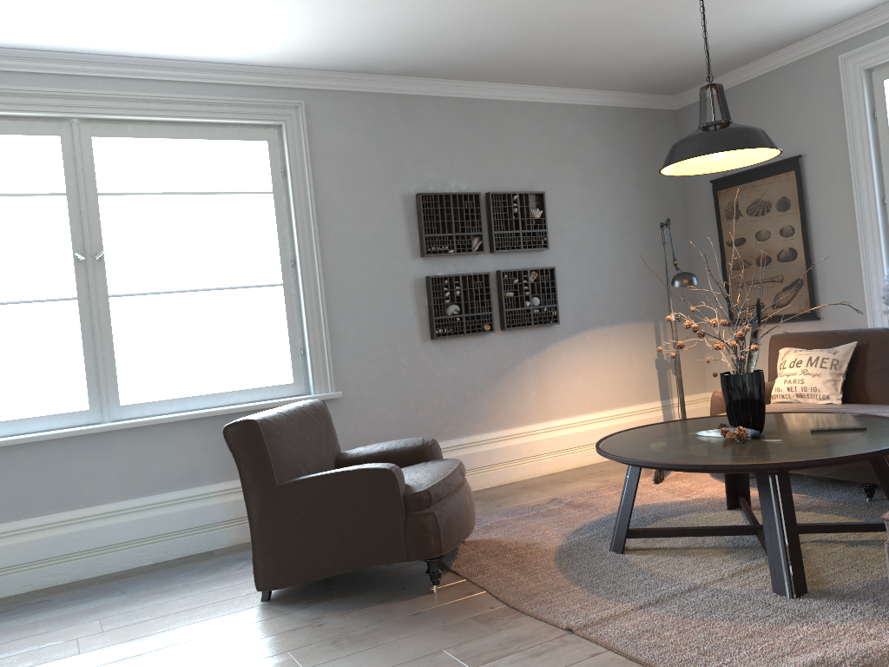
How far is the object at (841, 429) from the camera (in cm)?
318.8
